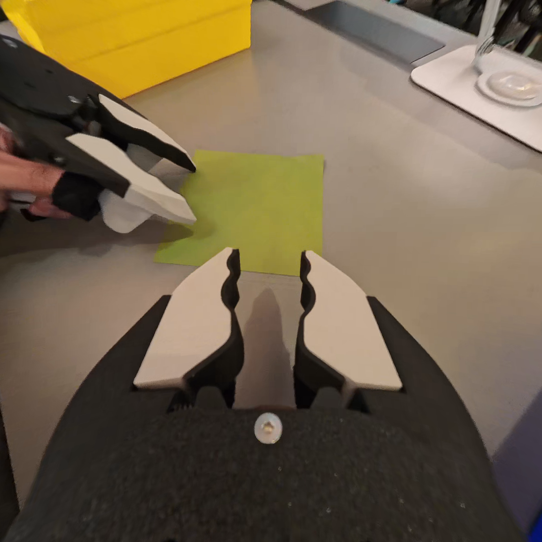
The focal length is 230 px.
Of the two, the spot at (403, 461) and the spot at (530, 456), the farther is the spot at (530, 456).
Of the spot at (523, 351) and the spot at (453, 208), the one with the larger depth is the spot at (453, 208).
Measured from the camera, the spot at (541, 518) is 13.0 cm away.
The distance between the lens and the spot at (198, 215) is 23.2 cm.
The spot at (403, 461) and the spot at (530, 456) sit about 18.8 cm from each other.
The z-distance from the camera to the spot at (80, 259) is 21.0 cm.
